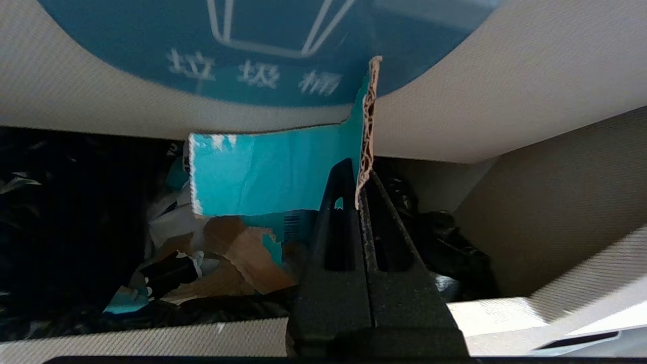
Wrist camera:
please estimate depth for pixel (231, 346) about 0.128 meters
